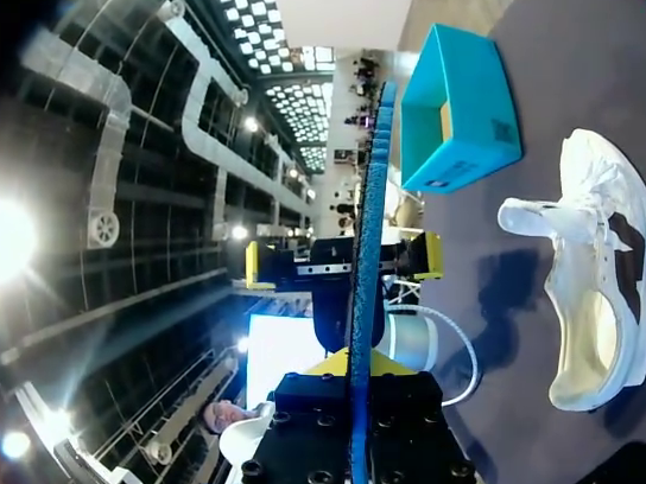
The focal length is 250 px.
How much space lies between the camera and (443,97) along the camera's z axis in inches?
23.10

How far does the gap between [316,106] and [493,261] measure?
784.2cm

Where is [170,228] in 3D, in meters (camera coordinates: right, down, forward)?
(-3.528, -0.359, 4.975)

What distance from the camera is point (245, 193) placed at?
25.109ft

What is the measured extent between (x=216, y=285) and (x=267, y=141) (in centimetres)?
486.1

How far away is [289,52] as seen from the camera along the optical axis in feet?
17.826

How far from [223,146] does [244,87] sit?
6.882 ft

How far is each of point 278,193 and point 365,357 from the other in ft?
27.557

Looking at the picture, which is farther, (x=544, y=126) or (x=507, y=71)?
(x=507, y=71)

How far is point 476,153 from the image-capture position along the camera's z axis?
0.341 metres

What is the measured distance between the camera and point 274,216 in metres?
8.135

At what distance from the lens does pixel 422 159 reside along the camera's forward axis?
26.27 inches

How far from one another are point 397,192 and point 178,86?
18.611ft

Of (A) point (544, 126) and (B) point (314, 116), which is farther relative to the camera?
(B) point (314, 116)

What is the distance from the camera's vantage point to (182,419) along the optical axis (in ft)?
13.157

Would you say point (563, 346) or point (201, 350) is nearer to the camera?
point (563, 346)

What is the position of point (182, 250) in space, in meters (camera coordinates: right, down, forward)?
(-3.421, 0.161, 5.361)

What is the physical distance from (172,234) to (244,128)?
13.037 feet

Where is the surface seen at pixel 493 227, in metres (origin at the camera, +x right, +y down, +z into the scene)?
(0.332, -0.034, 0.409)

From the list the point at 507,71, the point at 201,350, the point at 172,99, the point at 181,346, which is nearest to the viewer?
the point at 507,71

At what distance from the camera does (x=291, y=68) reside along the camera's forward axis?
609.7 centimetres

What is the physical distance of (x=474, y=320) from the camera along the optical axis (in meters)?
0.460

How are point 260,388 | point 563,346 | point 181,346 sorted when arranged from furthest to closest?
point 181,346
point 260,388
point 563,346
